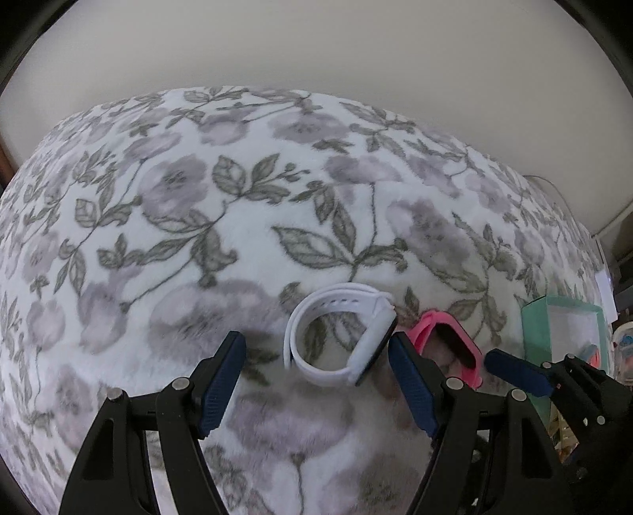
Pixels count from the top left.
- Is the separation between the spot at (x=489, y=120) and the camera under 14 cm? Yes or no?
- no
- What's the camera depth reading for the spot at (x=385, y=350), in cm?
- 13.4 cm
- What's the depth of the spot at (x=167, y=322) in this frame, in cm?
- 12.2 cm
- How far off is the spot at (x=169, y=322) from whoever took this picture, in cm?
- 12.2 cm
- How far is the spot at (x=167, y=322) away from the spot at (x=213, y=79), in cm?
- 34.2 cm
